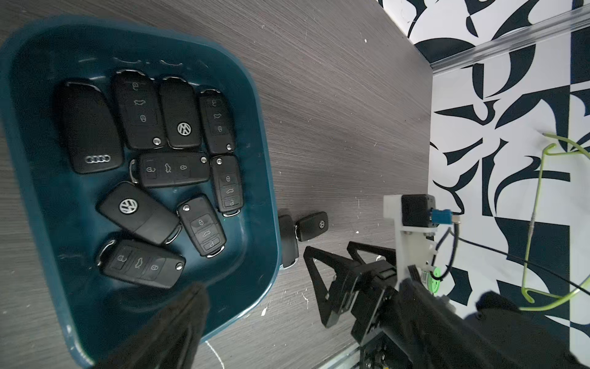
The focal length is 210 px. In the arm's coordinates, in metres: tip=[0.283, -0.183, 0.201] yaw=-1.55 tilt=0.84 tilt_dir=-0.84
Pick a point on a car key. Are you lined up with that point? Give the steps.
Car key: pixel (127, 205)
Where the gripper would land, going straight down: (200, 234)
Offset right in the picture: about -0.060 m
Offset up in the picture: about 0.031 m
Picture right, in the arm's axes = (cos(yaw), sin(yaw)) = (cos(-1.55), sin(-1.55)) = (0.021, -1.000)
Picture up, in the arm's axes = (-sin(yaw), cos(yaw)) = (1.000, 0.021)
Move = offset right * picture right + offset up * picture up = -0.060 * (0.021, -1.000) + 0.031 * (1.000, 0.021) = (0.030, 0.061) m
Goal = tip + move = (0.283, -0.183) + (0.030, 0.061) = (0.313, -0.122) m
Length of the move = sqrt(0.030^2 + 0.061^2) = 0.068 m
Lined up (within 0.02 m)? 0.068 >= 0.02, so no
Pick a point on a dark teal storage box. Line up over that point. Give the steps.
Dark teal storage box: pixel (62, 48)
Where the gripper would land, going straight down: (200, 234)
Offset right in the picture: about -0.098 m
Offset up in the picture: about 0.134 m
Picture right, in the arm's axes = (cos(yaw), sin(yaw)) = (cos(-1.55), sin(-1.55)) = (0.021, -1.000)
Picture up, in the arm's axes = (-sin(yaw), cos(yaw)) = (1.000, 0.021)
Move = offset right * picture right + offset up * picture up = -0.098 * (0.021, -1.000) + 0.134 * (1.000, 0.021) = (0.132, 0.101) m
Goal = tip + move = (0.283, -0.183) + (0.132, 0.101) = (0.415, -0.082) m
Length of the move = sqrt(0.132^2 + 0.101^2) = 0.166 m
Lined up before moving (within 0.02 m)? 0.166 >= 0.02, so no
